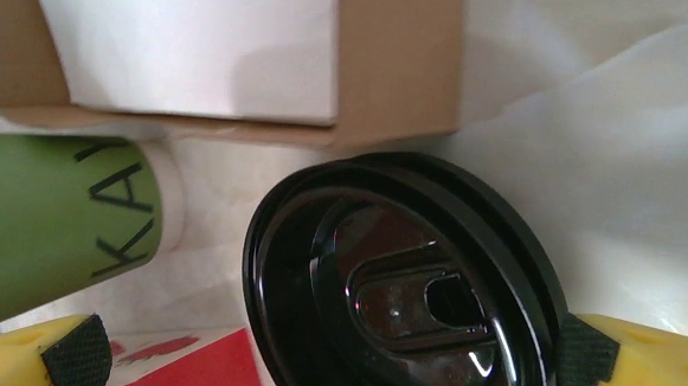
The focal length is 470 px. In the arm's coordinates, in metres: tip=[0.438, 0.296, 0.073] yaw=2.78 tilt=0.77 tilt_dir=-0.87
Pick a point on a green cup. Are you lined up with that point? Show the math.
Green cup: pixel (60, 222)
Spot straight below the gripper: (428, 285)
Error right in the picture ≈ -0.133 m
Error up in the picture ≈ 0.004 m
Picture right, in the arm's axes = (cos(yaw), sin(yaw)) = (cos(2.78), sin(2.78)) = (-0.935, 0.354)
Picture up, in the arm's axes = (-sin(yaw), cos(yaw)) = (-0.354, -0.935)
Move = error right · picture right + error up · picture up = -0.133 · (-0.935, 0.354) + 0.004 · (-0.354, -0.935) = (0.123, -0.051) m
Goal = tip + move = (0.438, 0.296) + (0.123, -0.051) = (0.561, 0.245) m
Length of the move = √(0.123² + (-0.051)²) = 0.133 m
Lined up (within 0.02 m)? 0.133 ≥ 0.02, so no
